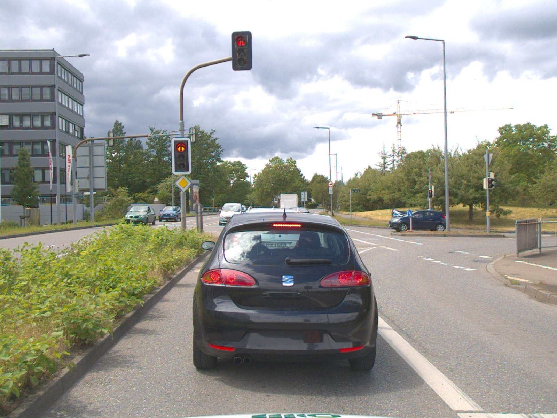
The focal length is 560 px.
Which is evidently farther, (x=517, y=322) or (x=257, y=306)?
(x=517, y=322)

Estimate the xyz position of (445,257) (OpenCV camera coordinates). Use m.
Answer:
(5.20, 1.45, 17.69)

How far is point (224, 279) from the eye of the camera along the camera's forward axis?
4.90 meters

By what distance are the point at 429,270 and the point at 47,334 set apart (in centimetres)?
1072

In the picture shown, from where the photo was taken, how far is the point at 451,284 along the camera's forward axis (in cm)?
1156

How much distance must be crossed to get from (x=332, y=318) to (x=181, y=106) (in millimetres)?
14784

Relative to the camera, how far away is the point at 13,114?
71061 millimetres

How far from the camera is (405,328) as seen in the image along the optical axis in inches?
290

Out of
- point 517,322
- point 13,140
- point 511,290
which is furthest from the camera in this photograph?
point 13,140

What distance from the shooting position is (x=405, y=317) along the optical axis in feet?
26.3

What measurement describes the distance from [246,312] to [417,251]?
15978 mm

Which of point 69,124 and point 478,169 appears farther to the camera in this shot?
point 69,124

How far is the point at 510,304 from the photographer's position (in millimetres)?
9265

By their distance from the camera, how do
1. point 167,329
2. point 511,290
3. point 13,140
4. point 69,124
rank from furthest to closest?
1. point 69,124
2. point 13,140
3. point 511,290
4. point 167,329

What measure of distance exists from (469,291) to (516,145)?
5802cm

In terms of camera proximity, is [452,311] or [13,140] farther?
[13,140]

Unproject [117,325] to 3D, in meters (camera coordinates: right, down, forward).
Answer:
(-1.86, 1.28, 6.47)

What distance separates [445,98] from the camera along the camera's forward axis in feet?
103

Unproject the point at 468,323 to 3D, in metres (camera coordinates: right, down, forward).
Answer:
(2.56, 1.48, 7.65)

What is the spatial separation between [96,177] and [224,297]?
39371mm

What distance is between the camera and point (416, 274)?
43.5ft

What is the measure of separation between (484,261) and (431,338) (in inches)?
414

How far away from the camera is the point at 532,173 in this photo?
63031 mm
